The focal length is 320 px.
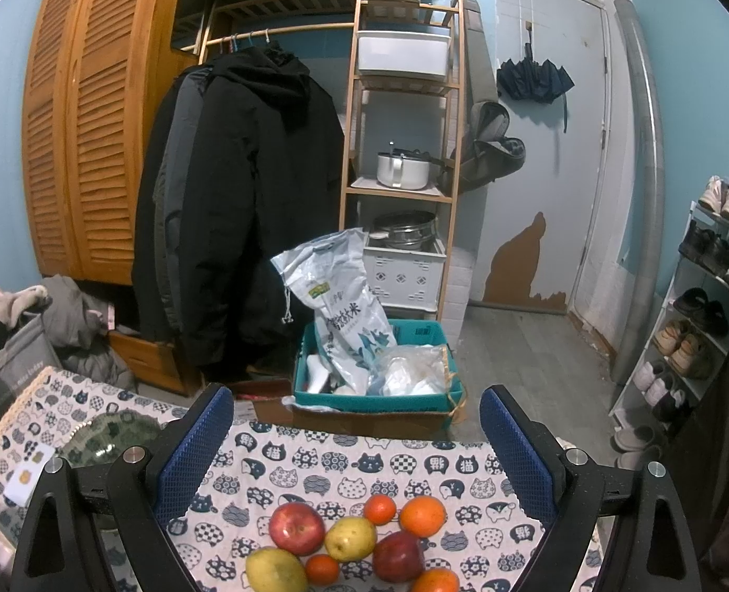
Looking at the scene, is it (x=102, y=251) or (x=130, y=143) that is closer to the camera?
(x=130, y=143)

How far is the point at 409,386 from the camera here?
2.164ft

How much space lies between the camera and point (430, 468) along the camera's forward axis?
17.53 inches

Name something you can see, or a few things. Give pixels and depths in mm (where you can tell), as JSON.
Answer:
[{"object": "dark red apple", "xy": [398, 557], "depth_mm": 279}, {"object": "wooden shelf", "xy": [403, 119], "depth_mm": 965}, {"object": "yellow-green pear", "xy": [276, 575]}, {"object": "shoe rack", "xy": [707, 297]}, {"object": "small card", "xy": [23, 478]}, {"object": "cat-print tablecloth", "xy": [351, 465], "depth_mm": 449}]

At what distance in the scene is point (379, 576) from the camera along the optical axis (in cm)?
27.3

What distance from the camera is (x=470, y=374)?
4.081ft

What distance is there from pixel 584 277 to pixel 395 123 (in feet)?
4.593

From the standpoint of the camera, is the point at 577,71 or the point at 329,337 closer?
the point at 329,337

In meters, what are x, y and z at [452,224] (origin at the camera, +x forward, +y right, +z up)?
(0.800, 0.227, 0.184)

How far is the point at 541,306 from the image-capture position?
68.17 inches

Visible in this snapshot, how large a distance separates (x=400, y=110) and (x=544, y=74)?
807mm

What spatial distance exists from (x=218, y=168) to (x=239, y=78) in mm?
227

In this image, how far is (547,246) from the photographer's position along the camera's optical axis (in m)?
1.570

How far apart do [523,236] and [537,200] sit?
20.9 cm

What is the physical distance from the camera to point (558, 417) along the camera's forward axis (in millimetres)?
1008

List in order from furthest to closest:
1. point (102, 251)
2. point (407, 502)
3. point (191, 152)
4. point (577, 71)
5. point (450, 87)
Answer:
point (577, 71)
point (102, 251)
point (450, 87)
point (191, 152)
point (407, 502)

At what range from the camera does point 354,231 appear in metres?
0.710

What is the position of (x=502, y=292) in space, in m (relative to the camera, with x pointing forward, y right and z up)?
(1.720, 0.784, 0.021)
